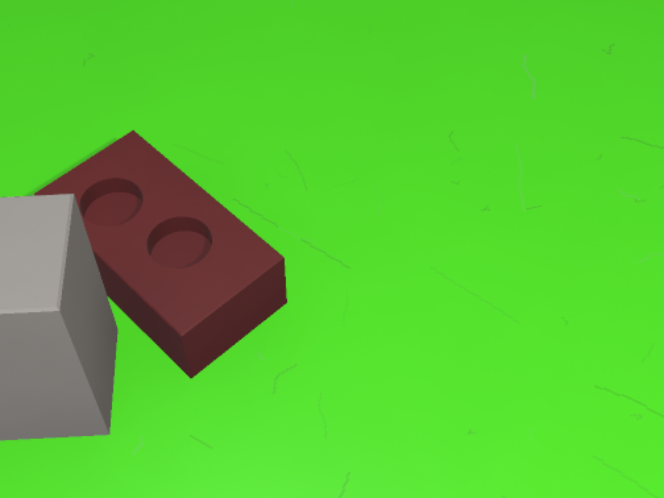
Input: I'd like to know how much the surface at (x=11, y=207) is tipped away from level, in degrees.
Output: 0
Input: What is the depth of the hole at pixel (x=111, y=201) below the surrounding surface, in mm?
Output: 8
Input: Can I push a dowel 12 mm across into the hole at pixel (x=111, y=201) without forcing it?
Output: Yes.
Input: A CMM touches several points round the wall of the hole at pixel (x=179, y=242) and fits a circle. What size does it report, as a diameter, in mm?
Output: 23
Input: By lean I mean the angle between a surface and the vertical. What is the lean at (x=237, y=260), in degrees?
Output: 90
